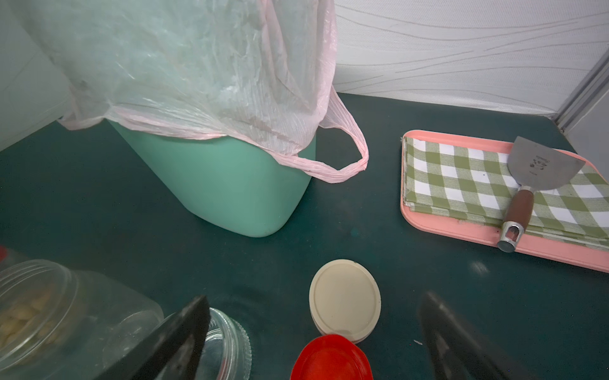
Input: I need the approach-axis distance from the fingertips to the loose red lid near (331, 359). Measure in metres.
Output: 0.051 m
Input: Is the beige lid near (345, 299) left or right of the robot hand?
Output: right
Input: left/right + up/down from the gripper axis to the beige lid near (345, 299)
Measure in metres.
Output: 0.036 m to the right, 0.127 m down
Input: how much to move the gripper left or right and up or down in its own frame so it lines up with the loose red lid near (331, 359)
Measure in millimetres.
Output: 17 mm to the right, 142 mm down
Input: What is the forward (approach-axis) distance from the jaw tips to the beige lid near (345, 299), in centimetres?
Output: 9.9 cm
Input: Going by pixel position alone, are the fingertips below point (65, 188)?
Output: yes
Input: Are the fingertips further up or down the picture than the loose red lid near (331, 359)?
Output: up
